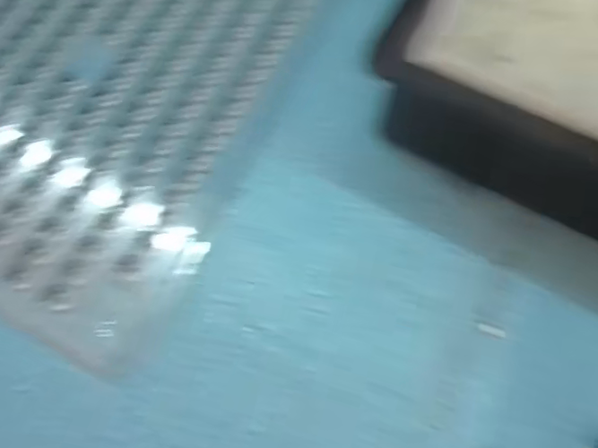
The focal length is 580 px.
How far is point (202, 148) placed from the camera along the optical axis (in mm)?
391

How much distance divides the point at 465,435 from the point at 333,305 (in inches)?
3.68

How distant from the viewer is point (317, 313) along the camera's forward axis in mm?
356

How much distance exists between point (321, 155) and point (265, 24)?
4.90 inches

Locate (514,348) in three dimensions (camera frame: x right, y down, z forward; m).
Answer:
(0.119, 0.068, 0.354)

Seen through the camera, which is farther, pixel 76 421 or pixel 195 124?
pixel 195 124

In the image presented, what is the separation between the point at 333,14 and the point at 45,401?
0.33 metres

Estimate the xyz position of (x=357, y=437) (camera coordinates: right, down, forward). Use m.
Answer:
(0.029, 0.111, 0.328)

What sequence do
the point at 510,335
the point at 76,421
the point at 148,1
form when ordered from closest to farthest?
1. the point at 76,421
2. the point at 510,335
3. the point at 148,1

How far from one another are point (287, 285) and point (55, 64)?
9.22 inches

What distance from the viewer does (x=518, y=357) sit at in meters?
0.35

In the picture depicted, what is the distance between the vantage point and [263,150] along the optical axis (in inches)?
15.54

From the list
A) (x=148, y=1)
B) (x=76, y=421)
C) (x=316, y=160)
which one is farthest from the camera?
(x=148, y=1)

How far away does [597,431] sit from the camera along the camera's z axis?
1.123ft

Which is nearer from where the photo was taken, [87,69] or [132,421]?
[132,421]

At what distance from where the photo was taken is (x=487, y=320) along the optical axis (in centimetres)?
35.9

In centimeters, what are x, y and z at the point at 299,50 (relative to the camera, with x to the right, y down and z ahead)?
(0.0, -13.2, 43.1)

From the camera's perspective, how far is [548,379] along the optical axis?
35.0 cm

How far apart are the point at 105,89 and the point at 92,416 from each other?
0.21 m

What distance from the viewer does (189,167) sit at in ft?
1.26

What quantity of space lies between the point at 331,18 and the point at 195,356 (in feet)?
0.89

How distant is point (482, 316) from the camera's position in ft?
1.18

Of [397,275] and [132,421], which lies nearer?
[132,421]
